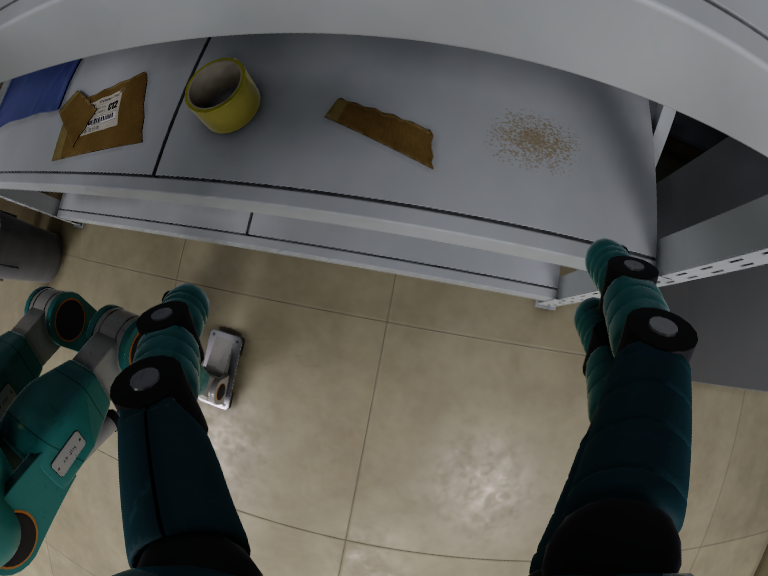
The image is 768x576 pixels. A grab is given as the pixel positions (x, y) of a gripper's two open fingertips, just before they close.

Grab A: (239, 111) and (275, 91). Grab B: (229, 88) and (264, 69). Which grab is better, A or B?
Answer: B

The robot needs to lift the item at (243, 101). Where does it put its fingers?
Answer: [[231, 89], [270, 87]]

